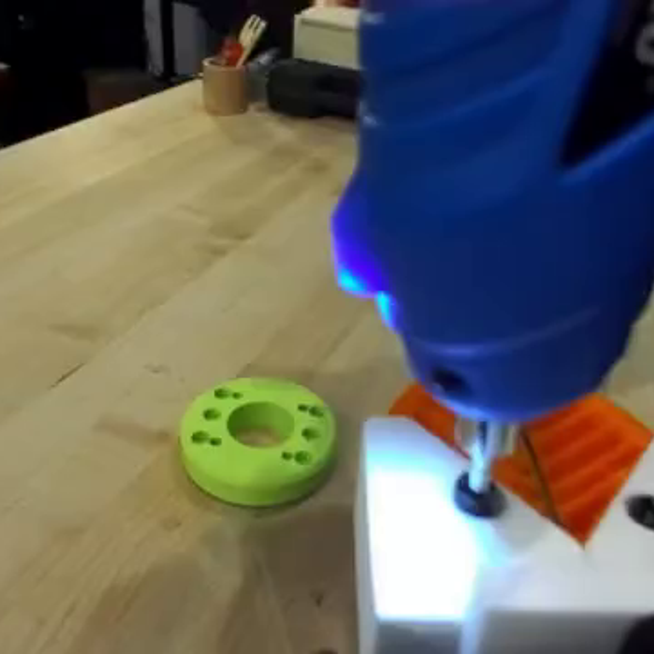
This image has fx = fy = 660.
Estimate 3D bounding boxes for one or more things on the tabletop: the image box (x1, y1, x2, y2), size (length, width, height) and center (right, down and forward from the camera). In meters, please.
green plastic ring: [180, 378, 336, 507]; [0.082, 0.081, 0.021]; [-0.039, 0.066, 0.370] m

